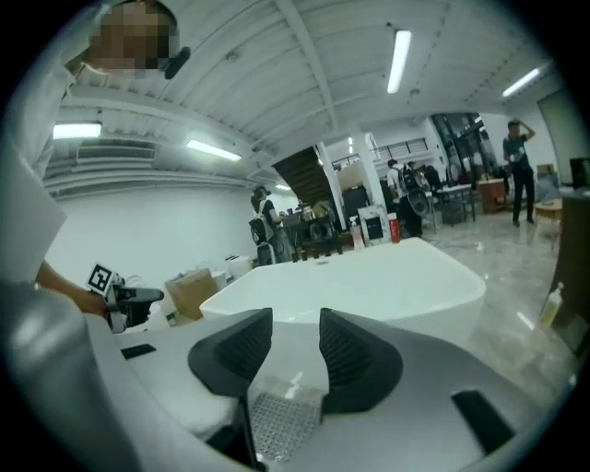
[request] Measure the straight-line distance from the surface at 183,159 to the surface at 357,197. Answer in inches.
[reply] 150.5 inches
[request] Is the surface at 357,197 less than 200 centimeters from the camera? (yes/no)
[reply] no
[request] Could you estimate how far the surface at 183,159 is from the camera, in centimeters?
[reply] 208.8 centimeters
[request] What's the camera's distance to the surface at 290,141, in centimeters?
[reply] 302.1 centimeters
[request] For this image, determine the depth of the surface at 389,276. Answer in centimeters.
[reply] 59.7 centimeters
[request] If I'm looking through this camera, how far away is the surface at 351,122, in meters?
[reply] 2.476 meters
